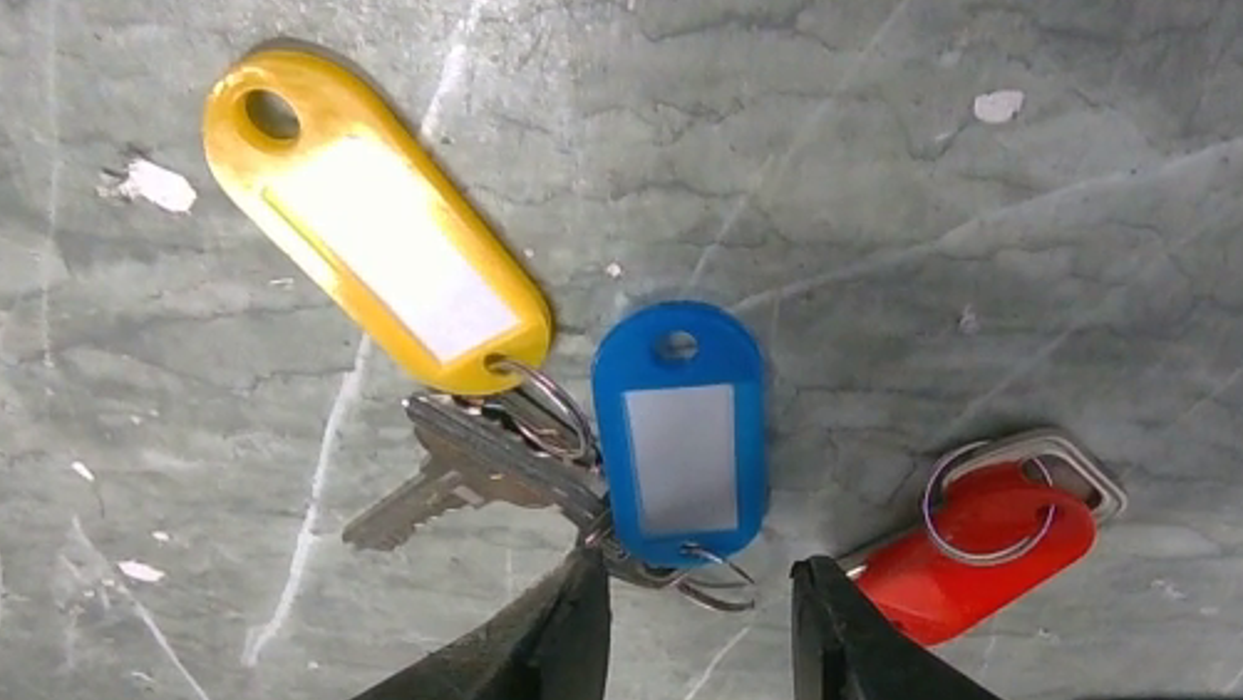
Q: Which of the yellow tag located at 378,232 or the silver key located at 457,480 sits with a smaller gap to the image's lower border?
A: the silver key
Q: Compared with the left side of the image, does the right side show more or less of the red tag located at 981,554?
A: more
Q: Want the red tag located at 981,554 farther from the image centre? Push it from which side, left or right?
A: left
Q: If someone pokes the right side of the blue tag located at 681,435 from the camera's perspective, does it slide farther or closer with respect to the yellow tag located at 378,232?
A: closer
Q: When the yellow tag located at 378,232 is pulled away from the blue tag located at 681,435, which side of the yellow tag located at 378,232 goes first, right or left?
A: left
